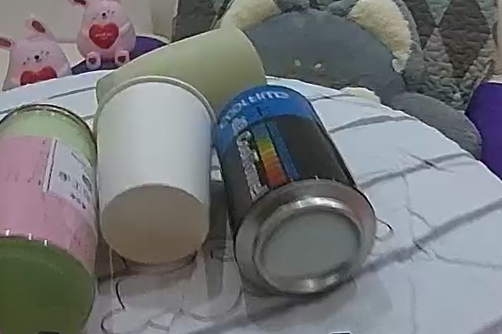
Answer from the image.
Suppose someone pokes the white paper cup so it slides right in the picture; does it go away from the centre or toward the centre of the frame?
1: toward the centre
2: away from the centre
1

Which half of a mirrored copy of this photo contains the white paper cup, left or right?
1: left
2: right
2

